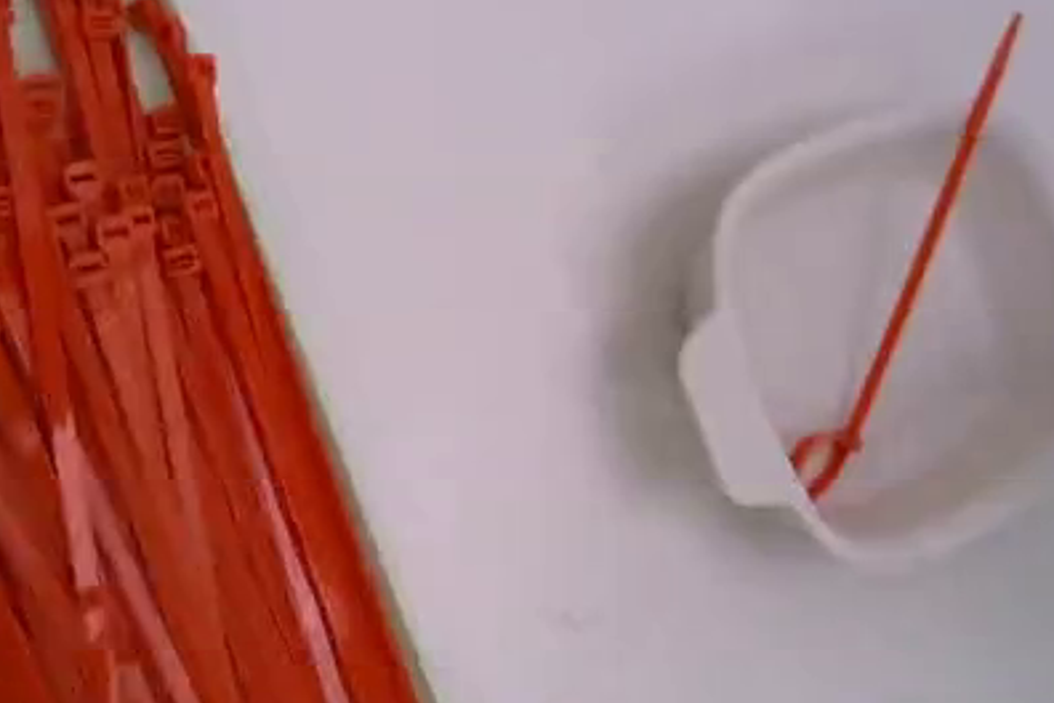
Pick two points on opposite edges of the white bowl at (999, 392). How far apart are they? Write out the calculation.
Physical size ≈ 14.8 cm
Opposite edges: (832, 132), (982, 534)
Size in the image = √((982 - 832)² + (534 - 132)²) = 429 px
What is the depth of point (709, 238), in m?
0.338
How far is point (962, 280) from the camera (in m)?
0.427
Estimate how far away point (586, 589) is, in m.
0.333
